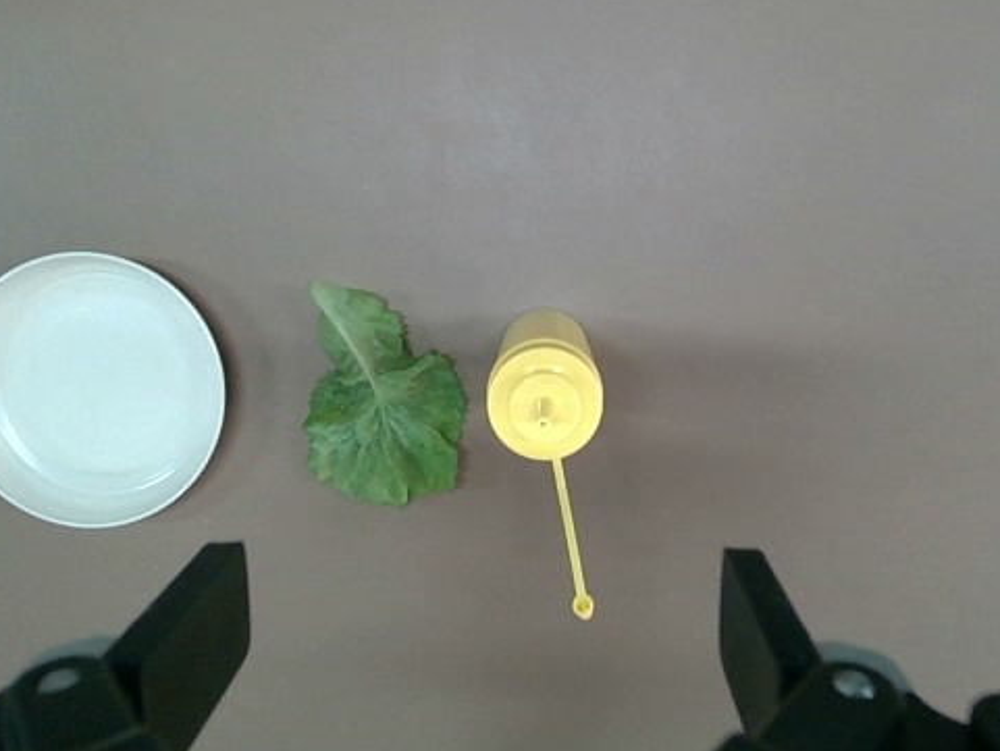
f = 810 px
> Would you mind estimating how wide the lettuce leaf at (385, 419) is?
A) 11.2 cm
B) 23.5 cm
A
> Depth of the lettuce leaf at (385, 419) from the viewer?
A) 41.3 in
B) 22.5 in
B
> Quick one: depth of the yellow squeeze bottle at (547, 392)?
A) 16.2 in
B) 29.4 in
A
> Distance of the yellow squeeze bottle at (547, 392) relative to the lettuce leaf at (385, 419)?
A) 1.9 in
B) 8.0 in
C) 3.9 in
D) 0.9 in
B
